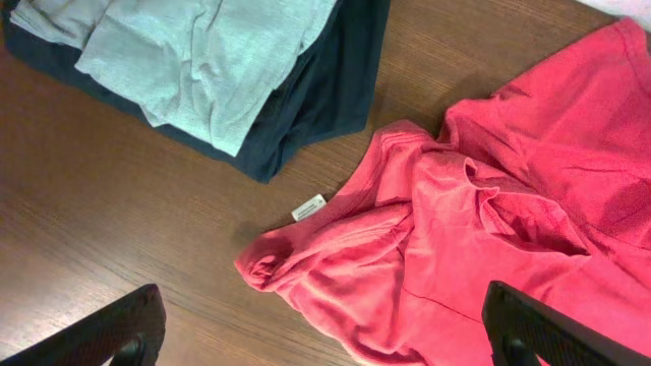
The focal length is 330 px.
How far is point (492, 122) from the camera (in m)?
0.302
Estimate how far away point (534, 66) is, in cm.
29.9
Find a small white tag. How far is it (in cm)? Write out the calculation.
Position in the image: (308, 208)
Endpoints: (294, 218), (323, 198)
Span in the image = sqrt((323 - 294)^2 + (218 - 198)^2) = 35 px
Actual span: about 3.4 cm
Depth = focal length * actual span / span in the image = 330 * 3.4 / 35 = 32.1 cm
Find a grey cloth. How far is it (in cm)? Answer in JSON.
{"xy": [190, 56], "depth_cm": 23.9}
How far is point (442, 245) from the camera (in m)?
0.297
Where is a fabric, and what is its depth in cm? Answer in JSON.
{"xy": [315, 110], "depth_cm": 28.6}
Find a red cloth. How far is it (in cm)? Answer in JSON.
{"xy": [507, 202], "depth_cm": 29.8}
